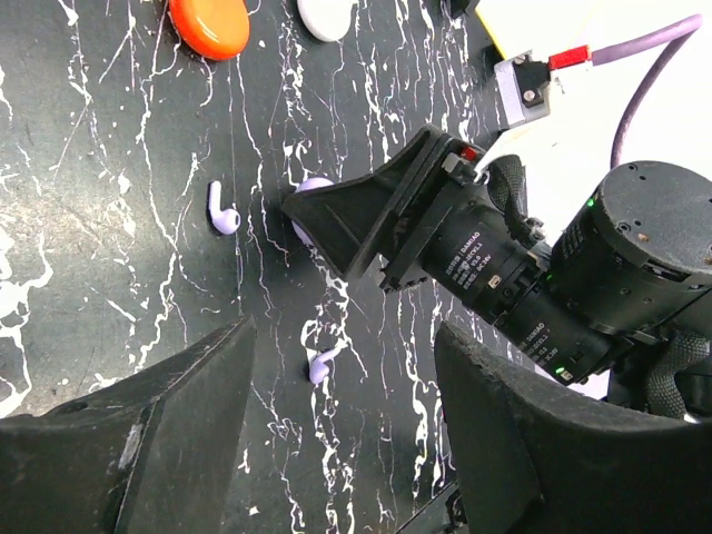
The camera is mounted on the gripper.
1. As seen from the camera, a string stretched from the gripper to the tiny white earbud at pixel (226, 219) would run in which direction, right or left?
left
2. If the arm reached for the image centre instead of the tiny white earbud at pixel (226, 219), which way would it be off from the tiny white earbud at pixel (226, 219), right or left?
right
